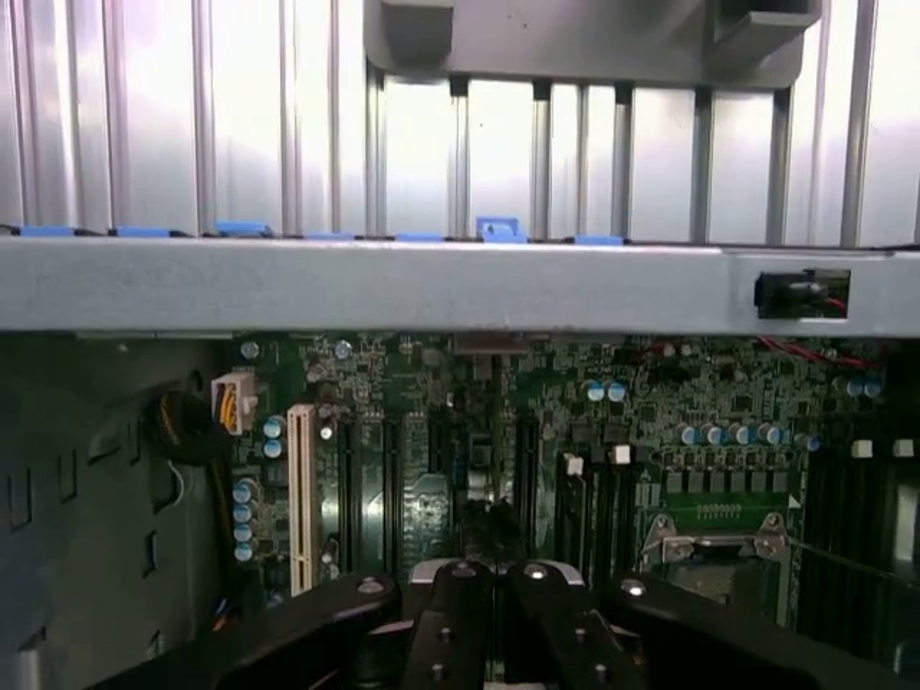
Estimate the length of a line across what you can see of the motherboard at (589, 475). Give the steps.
Actual size ≈ 27.2 cm
Edges: (232, 466), (805, 481)
Size in the image = √((805 - 232)² + (481 - 466)²) = 573 px
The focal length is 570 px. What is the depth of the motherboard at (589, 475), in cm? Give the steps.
Distance = focal length × actual size / size in the image = 570 × 27.2 / 573 = 27.1 cm
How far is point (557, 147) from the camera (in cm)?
27.1
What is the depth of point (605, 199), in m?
0.28
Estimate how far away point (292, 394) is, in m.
0.26
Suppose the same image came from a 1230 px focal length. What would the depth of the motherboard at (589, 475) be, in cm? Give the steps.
Distance = focal length × actual size / size in the image = 1230 × 27.2 / 573 = 58.4 cm
